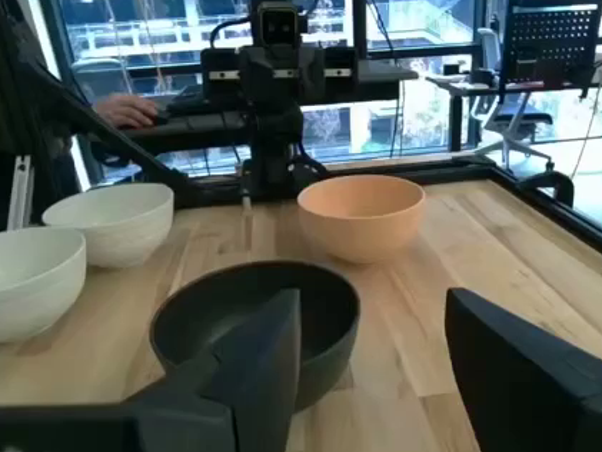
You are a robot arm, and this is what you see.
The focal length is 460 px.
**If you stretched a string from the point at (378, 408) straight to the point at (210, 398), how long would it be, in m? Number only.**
0.318

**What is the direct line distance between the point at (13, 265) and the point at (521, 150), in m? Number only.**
3.745

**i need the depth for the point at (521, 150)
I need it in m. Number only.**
3.581

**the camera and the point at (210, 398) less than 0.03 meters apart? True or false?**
false

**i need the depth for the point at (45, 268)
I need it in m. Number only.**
0.522

